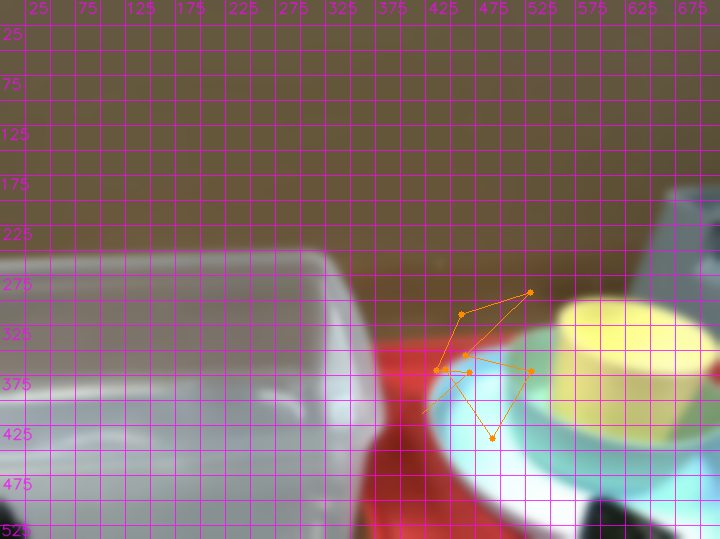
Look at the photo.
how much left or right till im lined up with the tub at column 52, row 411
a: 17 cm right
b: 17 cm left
b
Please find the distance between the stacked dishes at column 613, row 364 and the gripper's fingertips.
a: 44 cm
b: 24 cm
b
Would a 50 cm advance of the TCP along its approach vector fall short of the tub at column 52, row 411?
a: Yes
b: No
b
